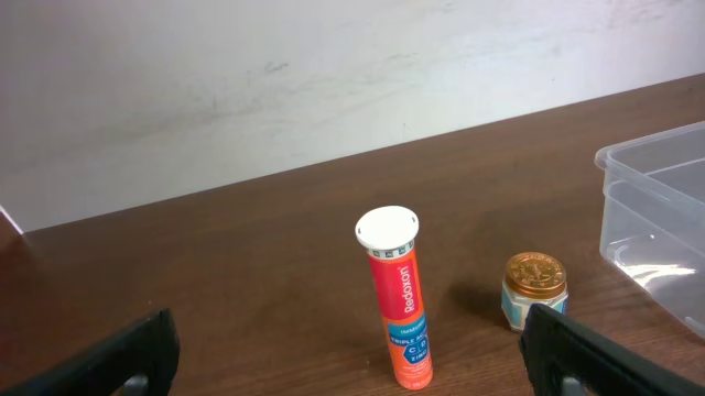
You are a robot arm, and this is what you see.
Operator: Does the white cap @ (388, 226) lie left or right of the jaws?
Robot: right
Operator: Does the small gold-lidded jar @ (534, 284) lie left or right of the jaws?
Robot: right
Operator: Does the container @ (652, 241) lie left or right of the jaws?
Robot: right
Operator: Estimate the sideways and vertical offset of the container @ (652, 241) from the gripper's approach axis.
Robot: 213 millimetres right; 66 millimetres down
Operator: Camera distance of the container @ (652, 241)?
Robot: 252 millimetres
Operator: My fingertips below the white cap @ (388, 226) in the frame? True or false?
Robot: true
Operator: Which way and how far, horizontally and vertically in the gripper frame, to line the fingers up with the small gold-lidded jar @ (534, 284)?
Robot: 122 millimetres right; 85 millimetres down
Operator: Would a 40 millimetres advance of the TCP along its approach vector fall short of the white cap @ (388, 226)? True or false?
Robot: true
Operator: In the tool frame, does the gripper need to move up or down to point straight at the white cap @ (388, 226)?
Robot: down
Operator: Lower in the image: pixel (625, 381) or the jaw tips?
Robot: pixel (625, 381)
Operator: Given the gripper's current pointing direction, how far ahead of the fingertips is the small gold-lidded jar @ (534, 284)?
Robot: 119 millimetres
